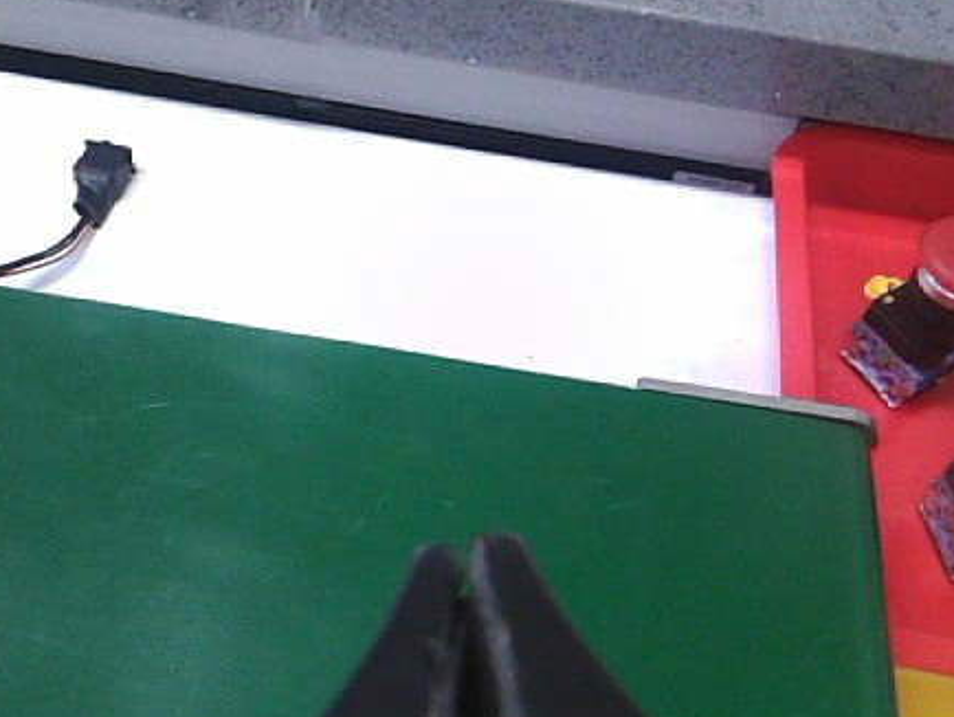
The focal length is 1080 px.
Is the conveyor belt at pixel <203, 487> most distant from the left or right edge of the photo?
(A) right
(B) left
A

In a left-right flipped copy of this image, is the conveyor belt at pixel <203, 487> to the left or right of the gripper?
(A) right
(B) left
A

